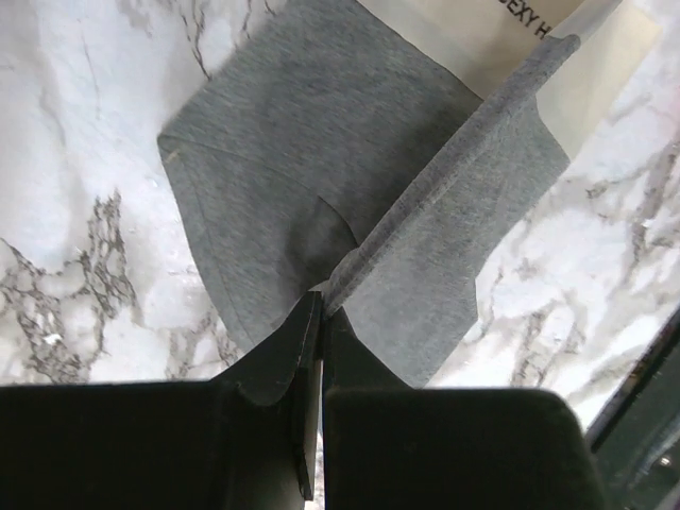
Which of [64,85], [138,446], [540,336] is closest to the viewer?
[138,446]

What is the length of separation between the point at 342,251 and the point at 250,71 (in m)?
0.100

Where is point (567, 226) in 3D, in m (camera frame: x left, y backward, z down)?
(-0.138, -0.253, -0.020)

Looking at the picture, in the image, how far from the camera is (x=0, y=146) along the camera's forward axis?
177mm

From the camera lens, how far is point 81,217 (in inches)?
7.74

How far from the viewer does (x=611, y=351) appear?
12.27 inches

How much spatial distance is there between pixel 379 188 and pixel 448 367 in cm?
14.1

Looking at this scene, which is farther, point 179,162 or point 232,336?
point 232,336

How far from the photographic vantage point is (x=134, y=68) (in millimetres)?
174

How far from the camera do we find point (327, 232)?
223 mm

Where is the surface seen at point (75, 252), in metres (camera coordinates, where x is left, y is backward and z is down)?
(0.131, -0.203, -0.004)

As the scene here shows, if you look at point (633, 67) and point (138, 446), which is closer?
point (138, 446)

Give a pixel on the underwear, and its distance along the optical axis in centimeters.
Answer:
(277,159), 20.2 centimeters

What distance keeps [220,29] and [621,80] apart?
20.3 centimetres

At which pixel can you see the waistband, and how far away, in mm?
(468, 44), 194 mm

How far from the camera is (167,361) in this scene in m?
0.241

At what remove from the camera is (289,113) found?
19.3cm

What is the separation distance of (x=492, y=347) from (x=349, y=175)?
0.532 feet

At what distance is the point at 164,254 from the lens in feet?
0.696
